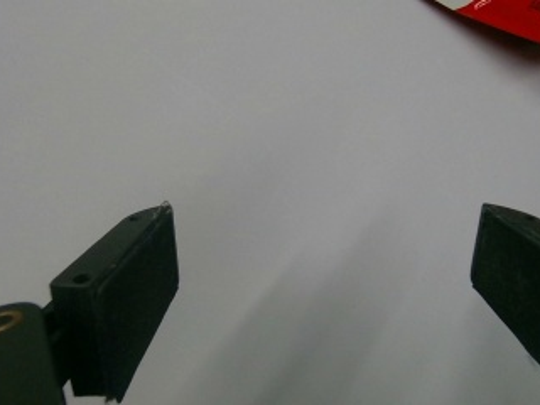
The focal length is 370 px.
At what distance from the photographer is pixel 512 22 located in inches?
7.12

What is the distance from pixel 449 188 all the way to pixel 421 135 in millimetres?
31

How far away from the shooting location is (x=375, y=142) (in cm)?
17.4

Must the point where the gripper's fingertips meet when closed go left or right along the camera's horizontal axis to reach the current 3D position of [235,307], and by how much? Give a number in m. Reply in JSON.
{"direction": "left", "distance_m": 0.028}

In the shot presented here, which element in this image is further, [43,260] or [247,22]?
[247,22]

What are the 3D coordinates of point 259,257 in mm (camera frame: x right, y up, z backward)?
(-4, -23, -153)

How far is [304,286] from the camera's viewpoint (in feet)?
0.469

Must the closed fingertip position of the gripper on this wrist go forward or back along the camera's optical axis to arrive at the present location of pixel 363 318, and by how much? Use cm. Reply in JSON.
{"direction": "forward", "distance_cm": 2.0}

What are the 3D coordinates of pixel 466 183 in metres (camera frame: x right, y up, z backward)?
(0.085, 0.008, -0.155)

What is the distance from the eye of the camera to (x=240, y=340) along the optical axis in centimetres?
13.6

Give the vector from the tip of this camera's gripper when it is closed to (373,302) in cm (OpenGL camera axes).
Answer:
(2.4, -3.0, -2.2)

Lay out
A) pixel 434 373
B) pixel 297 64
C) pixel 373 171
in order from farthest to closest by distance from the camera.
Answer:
pixel 297 64, pixel 373 171, pixel 434 373

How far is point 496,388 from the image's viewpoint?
0.376 feet

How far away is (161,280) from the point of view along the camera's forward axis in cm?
8.9

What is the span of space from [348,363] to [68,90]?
22.6cm

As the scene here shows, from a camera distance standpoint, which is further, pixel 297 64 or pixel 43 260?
pixel 297 64

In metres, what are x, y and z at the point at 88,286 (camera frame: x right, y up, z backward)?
(-0.031, -0.014, -0.063)

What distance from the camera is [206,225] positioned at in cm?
16.5

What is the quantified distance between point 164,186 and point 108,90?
0.090m

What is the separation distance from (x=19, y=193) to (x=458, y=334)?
0.213 m

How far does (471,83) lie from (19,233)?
0.777 ft

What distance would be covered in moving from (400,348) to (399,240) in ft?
0.137

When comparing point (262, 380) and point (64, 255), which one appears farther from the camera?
point (64, 255)

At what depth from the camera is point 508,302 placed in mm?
83

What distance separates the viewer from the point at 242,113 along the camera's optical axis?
0.651 ft

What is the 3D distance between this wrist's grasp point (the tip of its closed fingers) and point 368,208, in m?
0.052

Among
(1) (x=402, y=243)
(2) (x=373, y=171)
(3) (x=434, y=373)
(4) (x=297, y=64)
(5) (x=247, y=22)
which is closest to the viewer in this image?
(3) (x=434, y=373)
